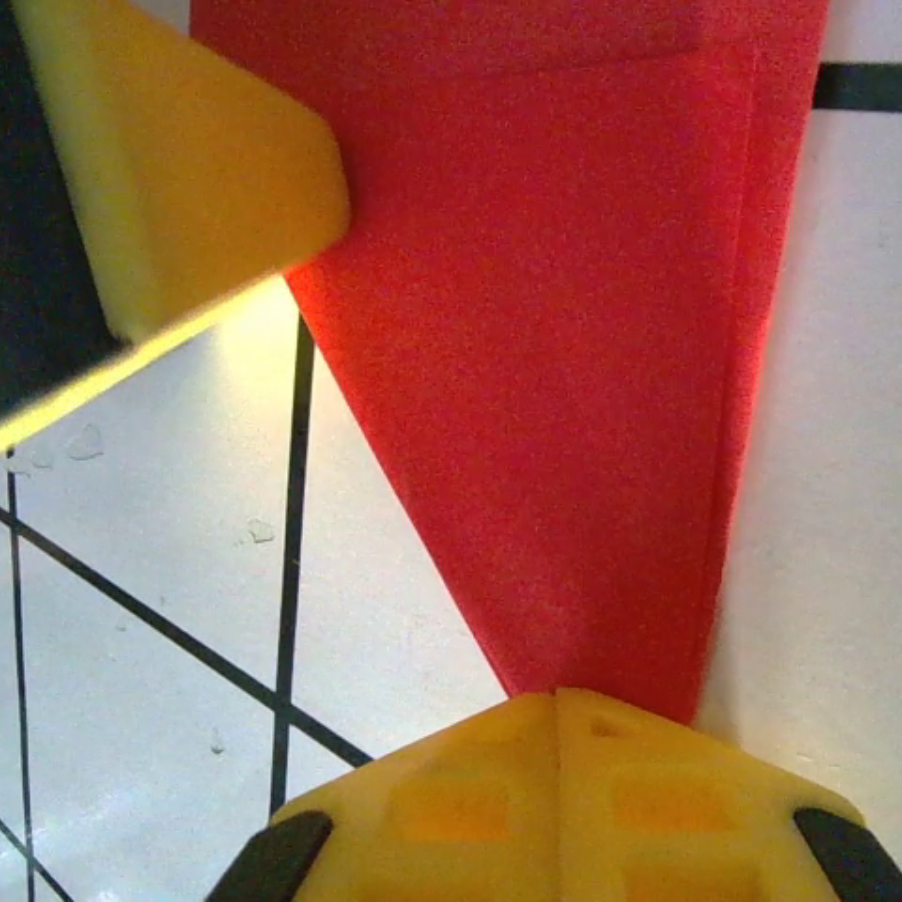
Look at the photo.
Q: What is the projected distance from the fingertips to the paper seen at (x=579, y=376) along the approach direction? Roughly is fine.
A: around 1 cm
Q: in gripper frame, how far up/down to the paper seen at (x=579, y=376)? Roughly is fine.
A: 4 cm up
